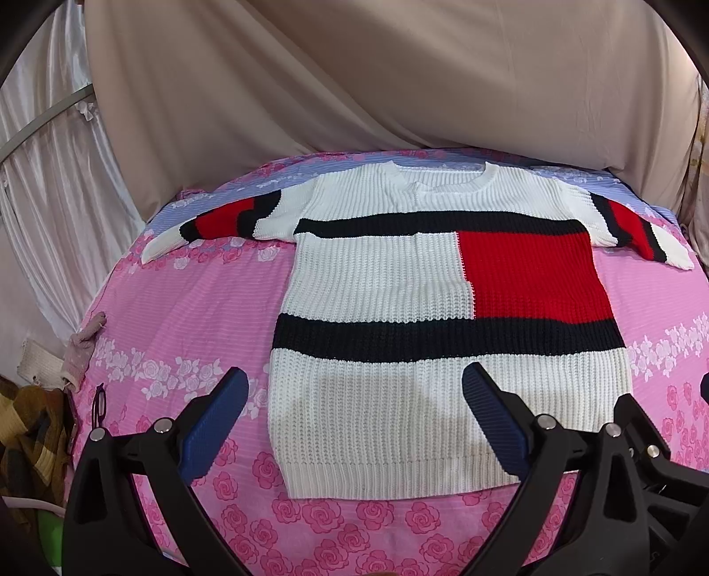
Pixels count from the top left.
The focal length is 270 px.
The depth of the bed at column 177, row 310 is 35.6 cm.
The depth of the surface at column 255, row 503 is 18.7 cm.
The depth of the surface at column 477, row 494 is 16.9 cm.
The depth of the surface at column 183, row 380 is 28.0 cm.
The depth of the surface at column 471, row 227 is 35.3 cm.
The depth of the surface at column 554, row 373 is 21.2 cm.
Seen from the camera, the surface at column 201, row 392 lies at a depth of 26.9 cm.
